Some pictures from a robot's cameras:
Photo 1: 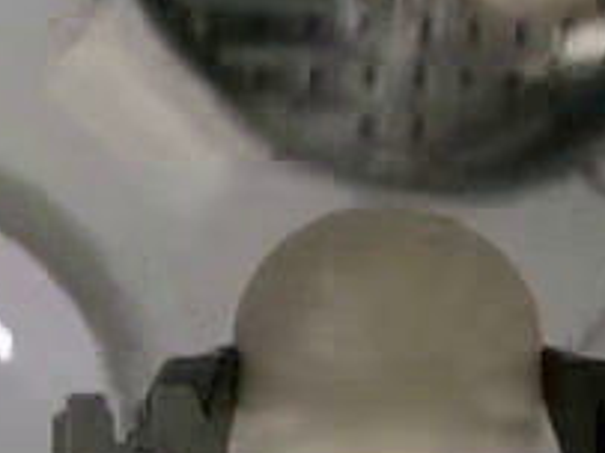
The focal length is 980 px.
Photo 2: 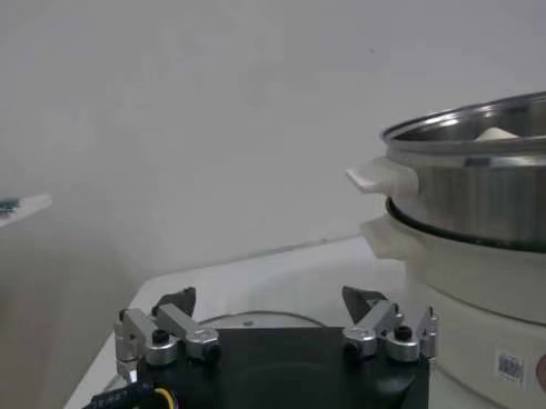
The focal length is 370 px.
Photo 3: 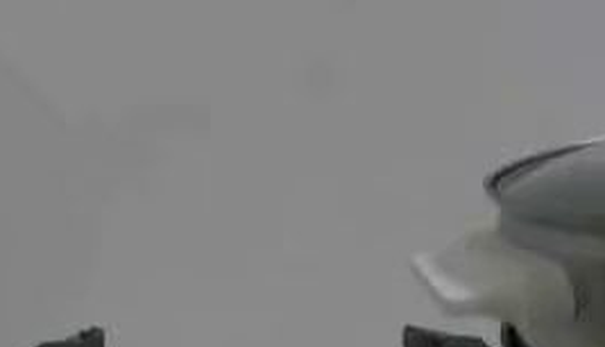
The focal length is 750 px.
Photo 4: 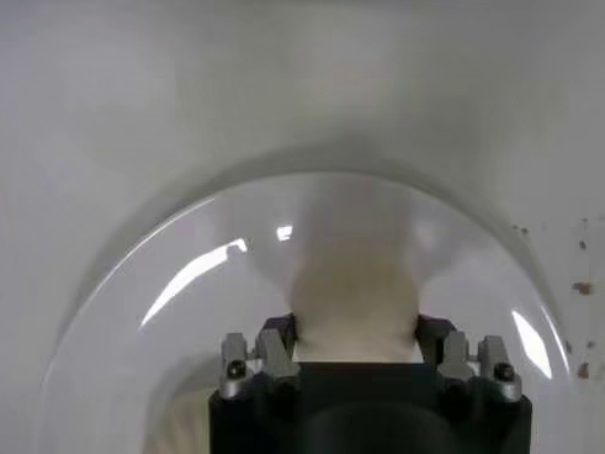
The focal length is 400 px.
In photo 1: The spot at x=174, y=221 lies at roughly 56.7 cm from the camera.
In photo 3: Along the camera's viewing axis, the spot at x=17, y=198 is 62.3 cm out.
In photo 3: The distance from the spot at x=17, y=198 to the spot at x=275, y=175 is 22.5 cm.
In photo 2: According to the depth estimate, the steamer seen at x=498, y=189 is 24.1 cm from the camera.
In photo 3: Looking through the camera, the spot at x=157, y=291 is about 64.2 cm away.
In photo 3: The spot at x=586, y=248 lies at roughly 26.3 cm from the camera.
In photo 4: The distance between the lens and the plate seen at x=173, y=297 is 24.3 cm.
